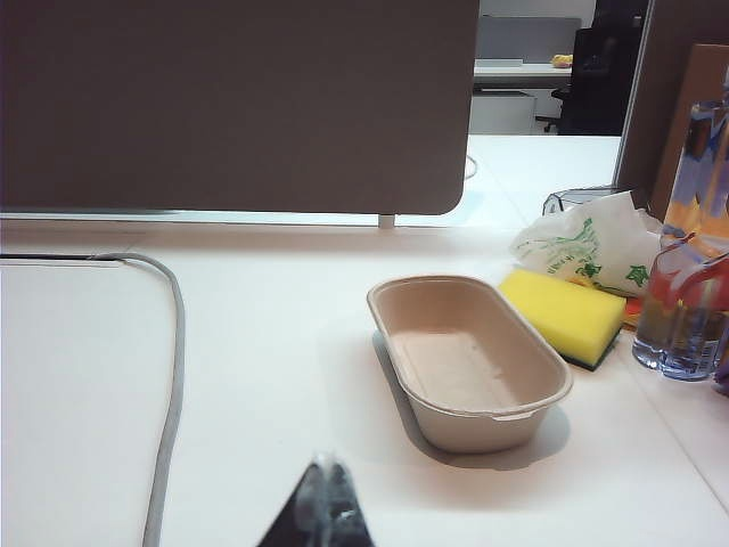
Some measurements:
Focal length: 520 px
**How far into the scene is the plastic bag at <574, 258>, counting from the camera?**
49.7 cm.

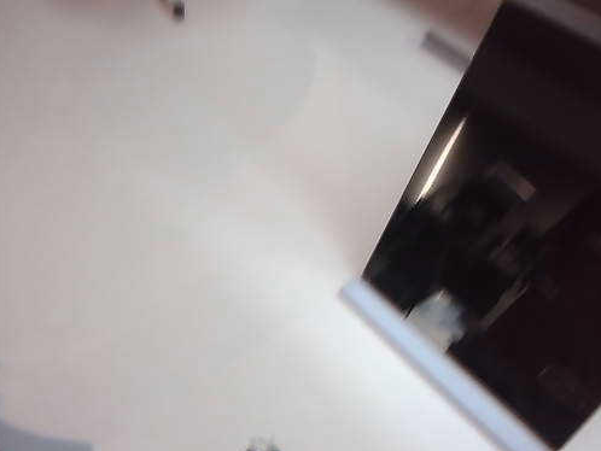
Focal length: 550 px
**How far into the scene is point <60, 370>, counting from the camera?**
44.4 cm.

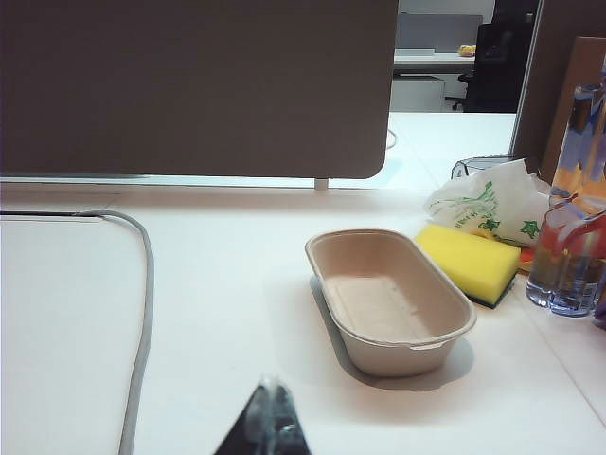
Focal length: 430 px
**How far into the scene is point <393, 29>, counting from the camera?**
58.3 cm.

